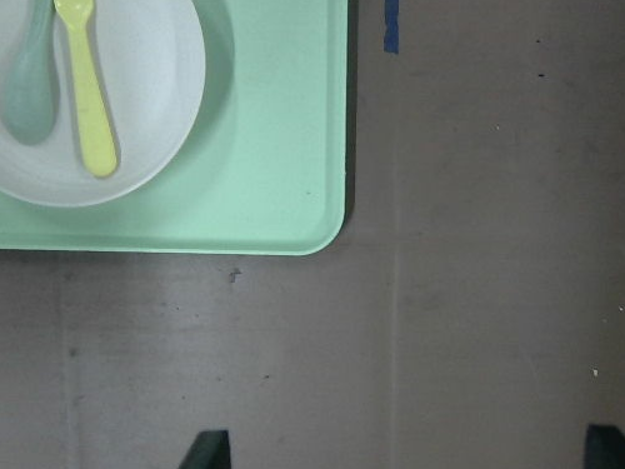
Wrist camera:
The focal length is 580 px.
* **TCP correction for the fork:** Left: 8 inches, up: 7 inches.
